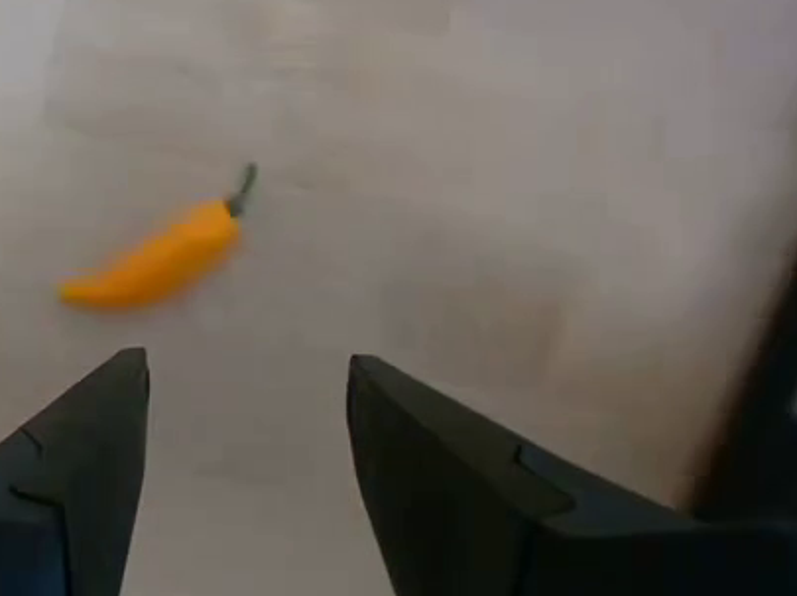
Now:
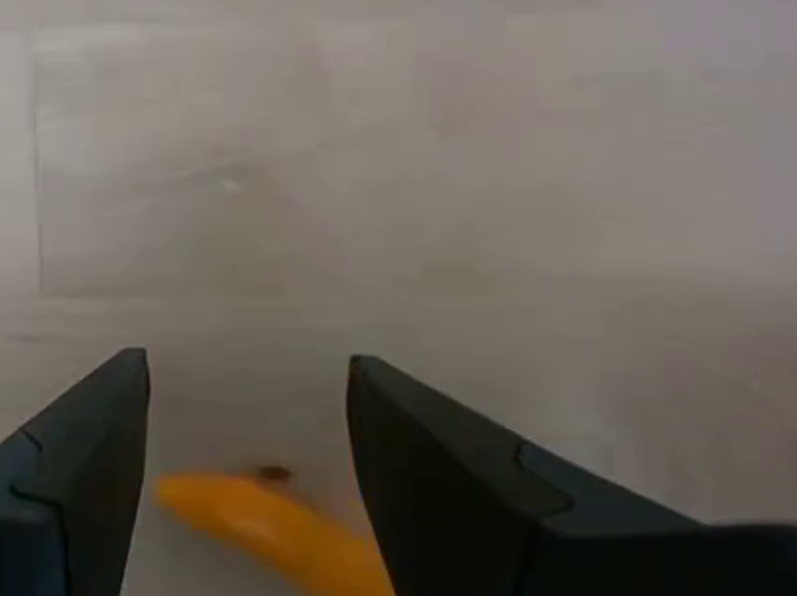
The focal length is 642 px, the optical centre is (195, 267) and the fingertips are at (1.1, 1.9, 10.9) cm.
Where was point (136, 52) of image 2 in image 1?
out of view
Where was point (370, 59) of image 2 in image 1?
[297, 28]
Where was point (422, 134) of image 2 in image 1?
[318, 86]
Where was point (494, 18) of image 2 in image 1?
[383, 24]
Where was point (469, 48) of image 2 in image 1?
[362, 38]
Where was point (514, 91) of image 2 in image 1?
[382, 74]
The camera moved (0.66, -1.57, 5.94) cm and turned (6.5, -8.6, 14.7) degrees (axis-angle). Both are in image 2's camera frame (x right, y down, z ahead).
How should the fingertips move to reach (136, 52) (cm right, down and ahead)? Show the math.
In image 1: out of view, so can't triangulate
Estimated depth ~ 11.0 cm
Right of the camera = (x - centre x) * depth / focal length = (136 - 195) * 11.0 / 642 = -1.0 cm
Down from the camera = (y - centre y) * depth / focal length = (52 - 267) * 11.0 / 642 = -3.7 cm
Offset = (right, down, depth) - fingertips = (-1.0, -3.7, 11.0) - (1.1, 1.9, 10.9) = (-2.1, -5.6, 0.1) cm
Between the fingers? no
